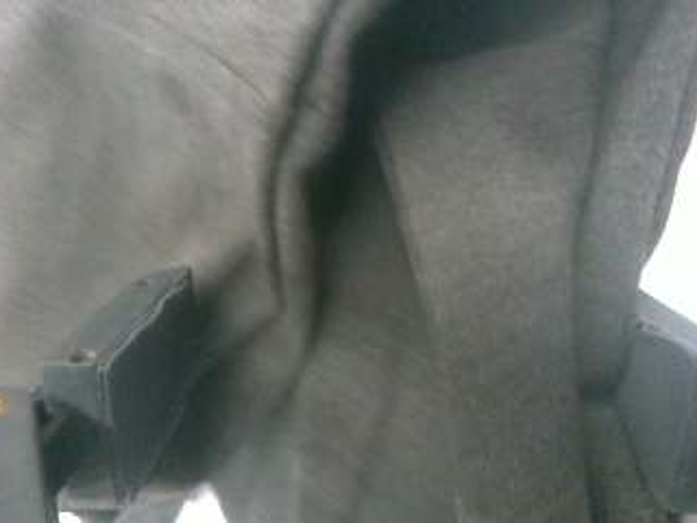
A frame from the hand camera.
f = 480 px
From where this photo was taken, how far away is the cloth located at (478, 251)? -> 3.2in.
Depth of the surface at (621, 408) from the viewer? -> 3.3in.
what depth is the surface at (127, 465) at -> 2.9in.
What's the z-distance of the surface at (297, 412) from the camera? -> 3.9in.
